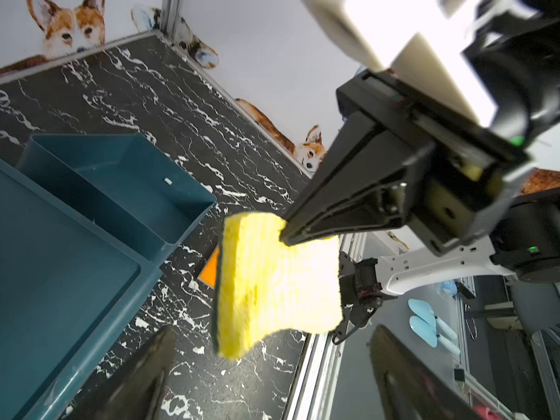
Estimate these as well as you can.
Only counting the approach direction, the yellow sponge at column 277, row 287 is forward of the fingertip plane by 31 mm.
